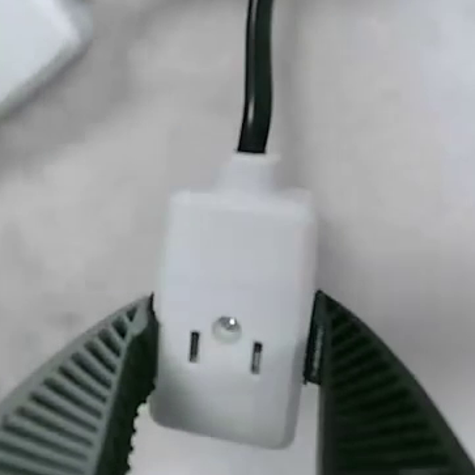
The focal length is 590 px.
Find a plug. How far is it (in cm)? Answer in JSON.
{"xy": [234, 292], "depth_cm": 11.2}
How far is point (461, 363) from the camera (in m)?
0.170
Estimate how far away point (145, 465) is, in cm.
18.8
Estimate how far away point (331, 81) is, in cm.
13.1
